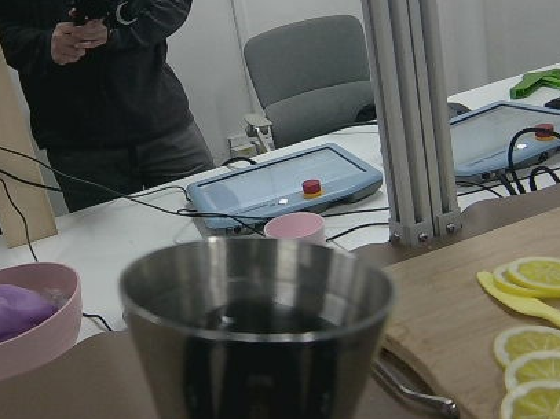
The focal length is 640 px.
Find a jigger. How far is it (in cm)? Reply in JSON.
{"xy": [266, 397], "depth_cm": 17.8}
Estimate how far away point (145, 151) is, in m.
1.585
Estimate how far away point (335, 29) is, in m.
2.255
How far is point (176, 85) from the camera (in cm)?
162.7
